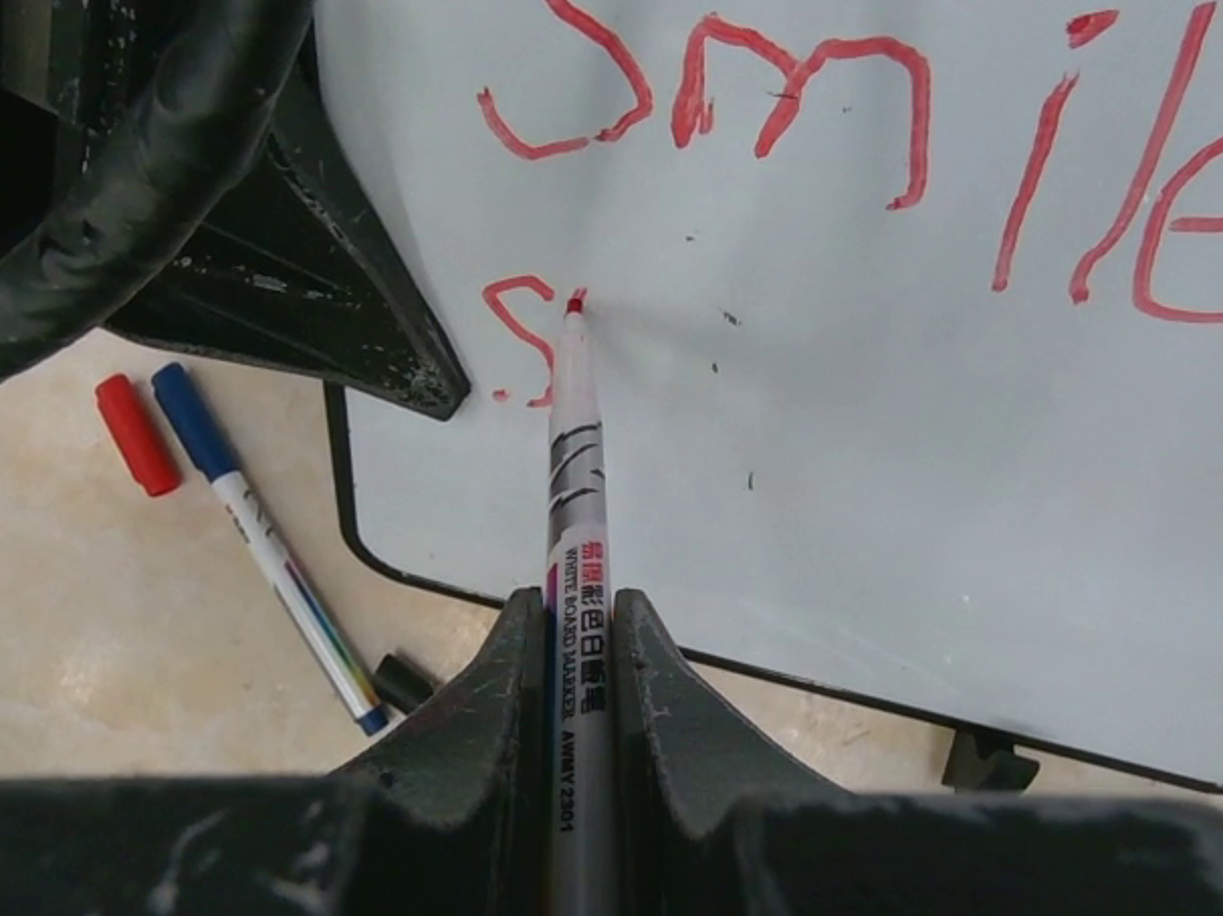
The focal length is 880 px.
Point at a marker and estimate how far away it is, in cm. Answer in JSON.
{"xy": [210, 450], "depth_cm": 29.1}
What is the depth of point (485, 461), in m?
0.234
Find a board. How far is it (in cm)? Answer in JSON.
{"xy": [1012, 253], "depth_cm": 16.0}
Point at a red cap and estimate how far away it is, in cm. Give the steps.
Location: (132, 430)
Edge pixels: (107, 379), (166, 494)
Span in pixels = √((166 - 107)² + (494 - 379)²) = 129 px
Actual span ≈ 4.3 cm
Depth = focal length × actual span / span in pixels = 880 × 4.3 / 129 = 29.3 cm
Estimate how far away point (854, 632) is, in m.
0.245
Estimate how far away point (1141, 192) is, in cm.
14.7
